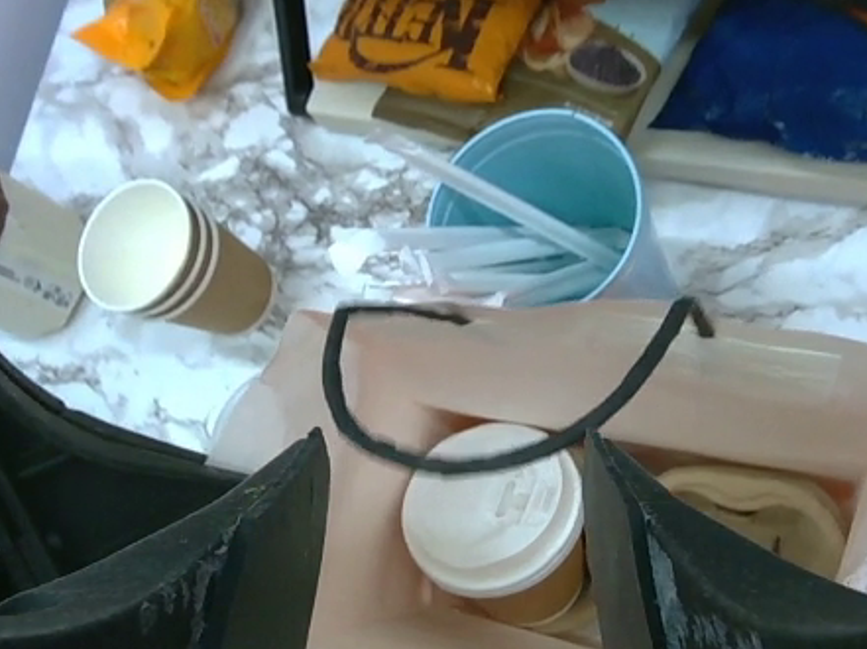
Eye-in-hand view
what is distance of the blue cup to the camera
0.401 metres
find the forward offset of the white lid @ (486, 535) from the fingertips along the tool axis
0.085 metres
How far to the left or right of where the gripper is pointing is the white lid @ (486, 535)?
right by 0.007 metres
Compute the lateral displacement of the blue cup from the center of the fingertips.
right by 0.045 metres
how far left-right is the bag @ (486, 368) relative to the hand
right by 0.008 metres
What's the approach-axis offset to the bag @ (486, 368) from the fingertips?
0.110 metres
